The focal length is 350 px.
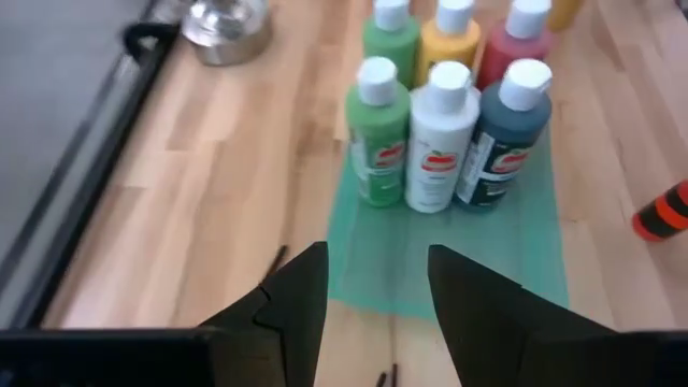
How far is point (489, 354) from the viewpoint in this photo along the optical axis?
2.74 inches

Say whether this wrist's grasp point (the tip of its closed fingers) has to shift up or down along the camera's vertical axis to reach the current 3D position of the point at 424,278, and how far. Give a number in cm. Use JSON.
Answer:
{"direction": "down", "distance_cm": 5.9}

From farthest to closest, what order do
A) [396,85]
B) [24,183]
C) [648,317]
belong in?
[24,183]
[648,317]
[396,85]

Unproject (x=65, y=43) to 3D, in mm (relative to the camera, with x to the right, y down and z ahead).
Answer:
(-1557, -846, 1901)

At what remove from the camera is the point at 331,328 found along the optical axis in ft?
1.039

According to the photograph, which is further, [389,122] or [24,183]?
[24,183]

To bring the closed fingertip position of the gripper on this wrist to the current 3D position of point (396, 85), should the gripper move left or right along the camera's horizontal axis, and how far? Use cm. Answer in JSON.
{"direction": "right", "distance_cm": 2.5}

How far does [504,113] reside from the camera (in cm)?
23.9

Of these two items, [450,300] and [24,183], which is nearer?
[450,300]

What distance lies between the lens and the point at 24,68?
6.014 ft

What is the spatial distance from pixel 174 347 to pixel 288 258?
0.323 meters

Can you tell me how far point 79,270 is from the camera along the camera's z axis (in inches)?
14.59

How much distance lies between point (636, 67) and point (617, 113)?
0.275 ft

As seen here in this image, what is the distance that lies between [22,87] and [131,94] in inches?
75.67

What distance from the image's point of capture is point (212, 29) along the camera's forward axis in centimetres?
48.6

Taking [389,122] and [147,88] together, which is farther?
[147,88]

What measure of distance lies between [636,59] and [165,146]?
603mm

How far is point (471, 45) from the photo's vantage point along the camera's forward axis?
282 mm

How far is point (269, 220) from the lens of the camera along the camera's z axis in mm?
376

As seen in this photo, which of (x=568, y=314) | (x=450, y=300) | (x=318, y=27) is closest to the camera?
(x=568, y=314)

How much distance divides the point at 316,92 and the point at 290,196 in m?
0.156

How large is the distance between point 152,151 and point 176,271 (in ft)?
0.570

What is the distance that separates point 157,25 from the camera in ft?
1.685

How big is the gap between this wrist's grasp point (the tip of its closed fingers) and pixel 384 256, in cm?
23.9

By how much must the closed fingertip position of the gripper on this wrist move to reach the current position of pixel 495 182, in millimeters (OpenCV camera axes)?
(117, -32, 187)

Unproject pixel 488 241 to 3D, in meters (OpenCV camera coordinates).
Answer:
(0.139, 0.044, 0.340)

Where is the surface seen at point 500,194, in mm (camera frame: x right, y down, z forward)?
(141, -3, 318)
